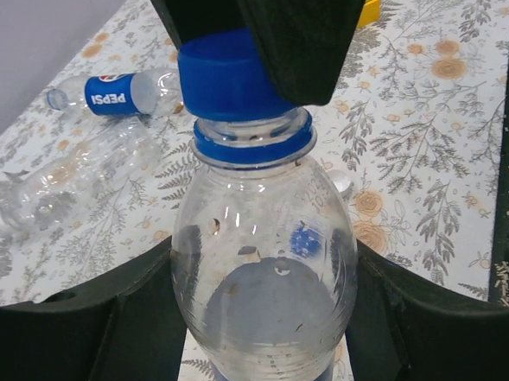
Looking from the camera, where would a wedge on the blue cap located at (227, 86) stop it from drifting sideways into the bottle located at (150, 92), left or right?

Left

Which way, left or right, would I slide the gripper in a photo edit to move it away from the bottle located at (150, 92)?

Right

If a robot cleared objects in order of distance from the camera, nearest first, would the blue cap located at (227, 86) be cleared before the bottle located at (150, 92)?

Yes

